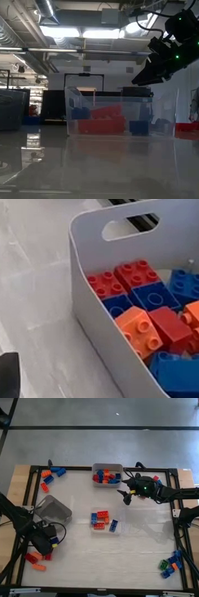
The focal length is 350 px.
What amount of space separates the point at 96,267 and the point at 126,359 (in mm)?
110

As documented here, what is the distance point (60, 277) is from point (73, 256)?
0.081 m

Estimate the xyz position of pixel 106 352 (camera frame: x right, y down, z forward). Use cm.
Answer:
(0.5, 4.0, 26.0)

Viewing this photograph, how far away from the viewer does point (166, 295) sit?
301 millimetres

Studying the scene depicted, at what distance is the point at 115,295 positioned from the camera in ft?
0.946

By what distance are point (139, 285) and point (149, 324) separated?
2.33 inches

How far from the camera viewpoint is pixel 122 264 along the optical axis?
325mm

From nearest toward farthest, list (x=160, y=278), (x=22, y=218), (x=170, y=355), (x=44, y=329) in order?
1. (x=170, y=355)
2. (x=44, y=329)
3. (x=160, y=278)
4. (x=22, y=218)

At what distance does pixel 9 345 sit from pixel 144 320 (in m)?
0.109

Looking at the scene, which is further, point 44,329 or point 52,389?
point 44,329

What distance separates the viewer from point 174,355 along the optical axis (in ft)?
0.793

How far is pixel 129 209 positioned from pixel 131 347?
5.11 inches

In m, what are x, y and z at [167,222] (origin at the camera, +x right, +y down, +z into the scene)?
(0.060, -0.067, 0.318)

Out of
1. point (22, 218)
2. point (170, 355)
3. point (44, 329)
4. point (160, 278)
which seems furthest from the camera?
point (22, 218)

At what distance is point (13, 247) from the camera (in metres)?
0.367

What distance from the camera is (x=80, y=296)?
0.276 meters

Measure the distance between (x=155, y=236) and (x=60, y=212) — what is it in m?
0.148

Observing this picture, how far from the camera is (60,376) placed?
0.263 meters

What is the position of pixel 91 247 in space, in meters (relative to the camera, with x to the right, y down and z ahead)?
(-0.007, -0.042, 0.294)

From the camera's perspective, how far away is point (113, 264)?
319 mm

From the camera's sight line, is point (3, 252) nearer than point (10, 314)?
No

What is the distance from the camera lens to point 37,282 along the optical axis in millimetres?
332
